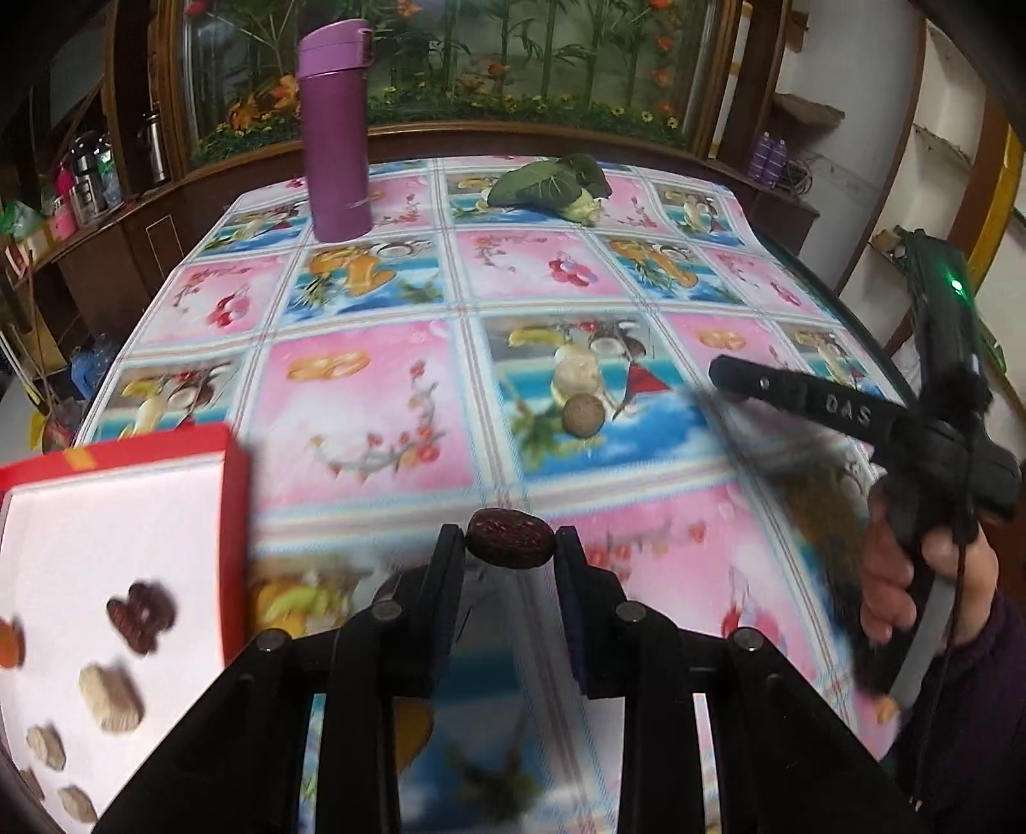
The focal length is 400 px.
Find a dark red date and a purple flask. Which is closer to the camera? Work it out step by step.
Dark red date: pixel (510, 547), depth ~ 11.6 cm
Purple flask: pixel (336, 131), depth ~ 24.1 cm
Depths: 11.6 < 24.1
Closer to the camera: dark red date
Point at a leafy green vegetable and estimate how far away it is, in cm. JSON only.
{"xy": [551, 182], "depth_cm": 36.1}
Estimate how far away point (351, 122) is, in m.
0.241
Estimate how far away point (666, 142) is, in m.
1.025
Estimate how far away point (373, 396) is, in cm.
20.8
